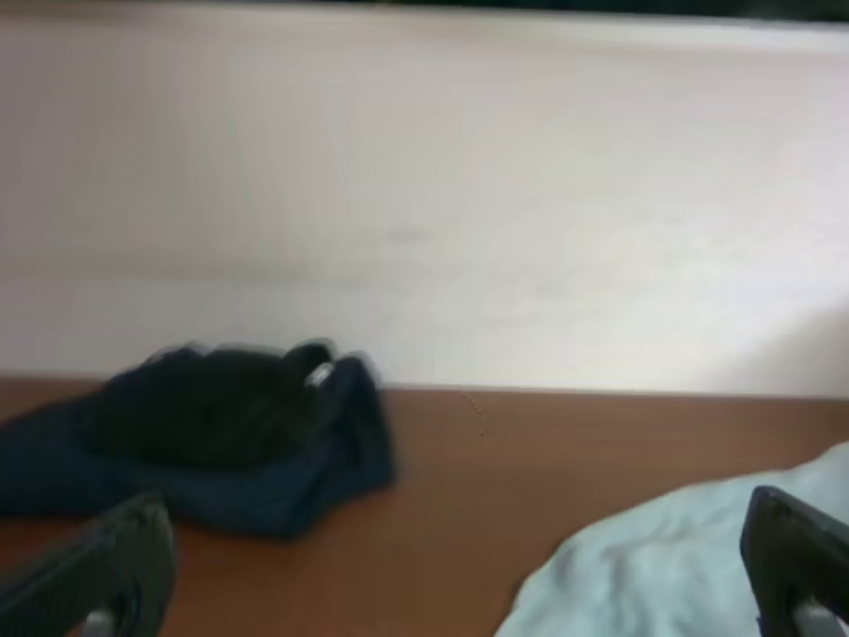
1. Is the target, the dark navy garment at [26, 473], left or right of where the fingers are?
left
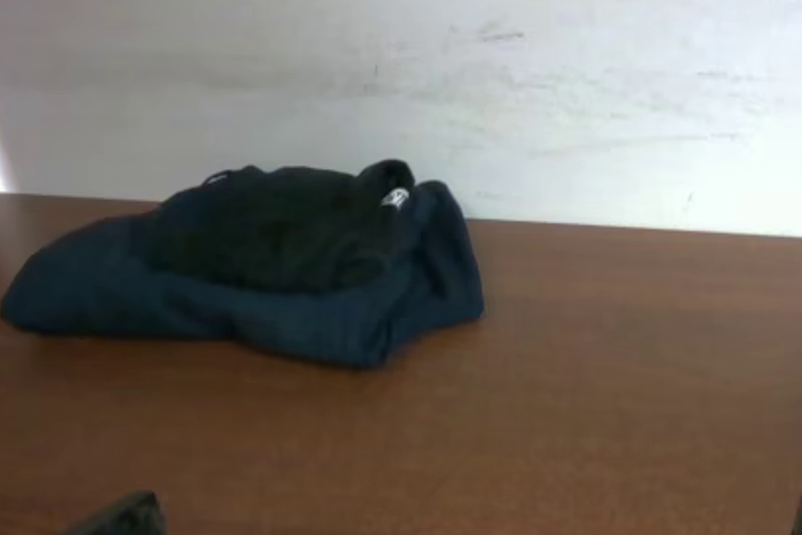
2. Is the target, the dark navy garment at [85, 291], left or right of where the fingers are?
left
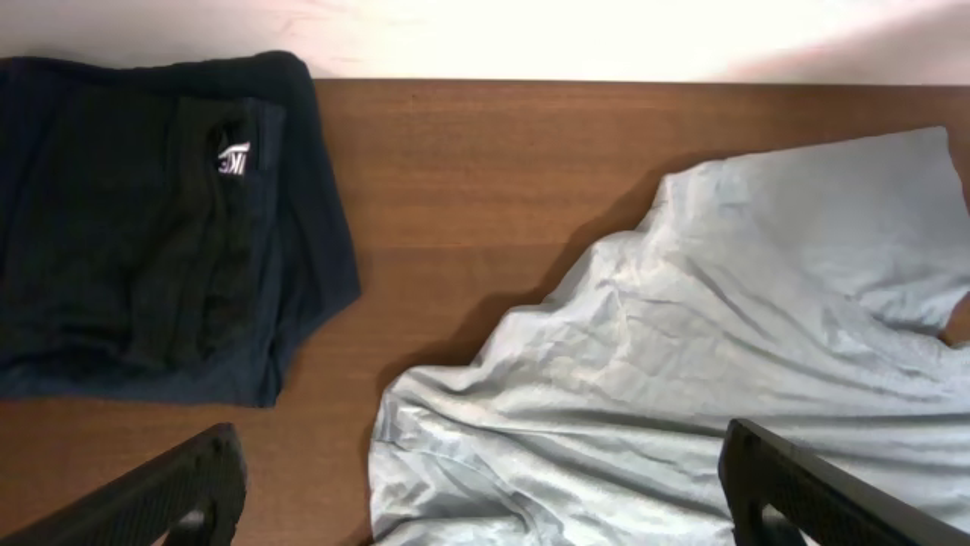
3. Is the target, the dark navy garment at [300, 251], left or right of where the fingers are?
left
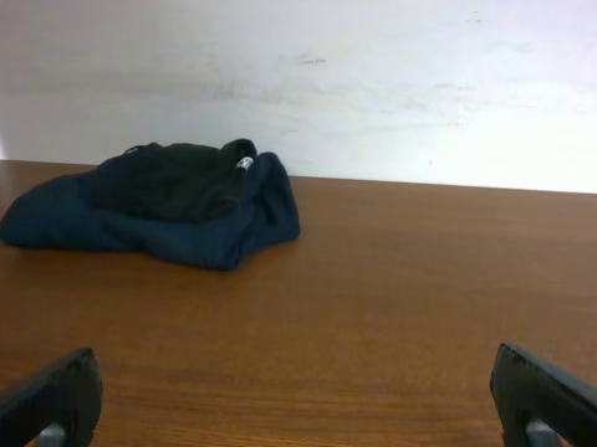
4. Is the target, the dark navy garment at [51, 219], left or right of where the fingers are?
left
